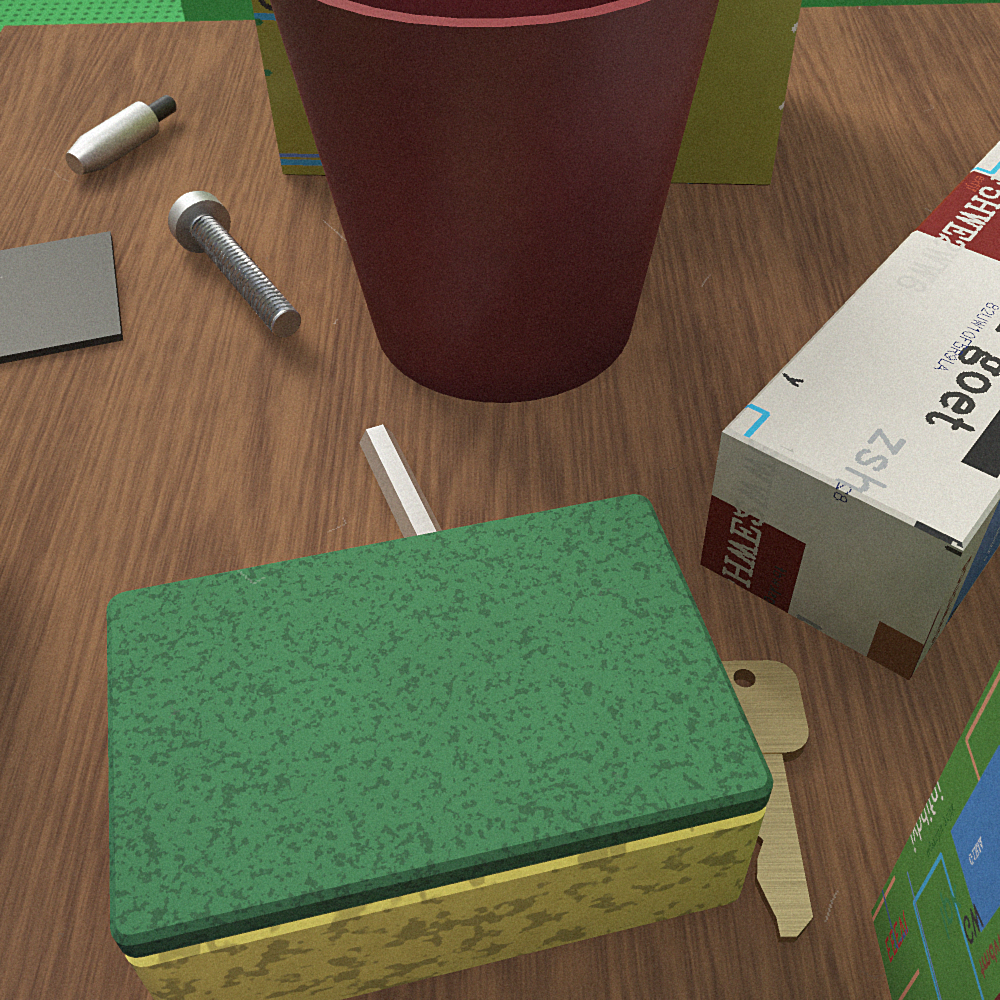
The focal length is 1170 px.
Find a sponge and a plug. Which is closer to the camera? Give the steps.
Sponge: pixel (420, 758), depth ~ 16.4 cm
Plug: pixel (118, 135), depth ~ 33.6 cm
Compare the depths: 16.4 < 33.6
Answer: sponge
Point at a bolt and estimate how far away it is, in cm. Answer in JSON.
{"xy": [212, 238], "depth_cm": 29.6}
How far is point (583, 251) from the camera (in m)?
0.235
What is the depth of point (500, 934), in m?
0.173
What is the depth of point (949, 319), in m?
0.225
